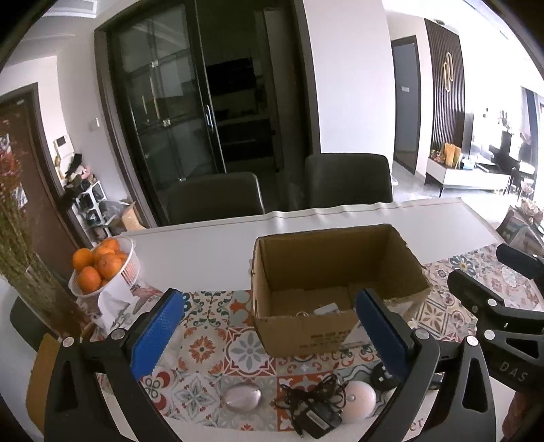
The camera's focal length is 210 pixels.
Of the open cardboard box at (306, 337) and the spot at pixel (287, 77), the one farther from the camera is the spot at pixel (287, 77).
Of the spot at pixel (431, 183) and the spot at pixel (176, 147), the one farther from the camera is the spot at pixel (431, 183).
Of the spot at pixel (219, 309) and the spot at pixel (292, 131), the one farther from the camera is the spot at pixel (292, 131).
Of the spot at pixel (385, 381) and the spot at pixel (93, 200), the one farther from the camera is the spot at pixel (93, 200).
The estimated distance from the spot at pixel (176, 147) to the open cardboard box at (306, 337) is 1.6 m.
The spot at pixel (292, 131) and the spot at pixel (93, 200) sit about 1.8 m from each other.
The direct distance between the spot at pixel (385, 381) and the spot at pixel (287, 77) works out to 1.7 m.
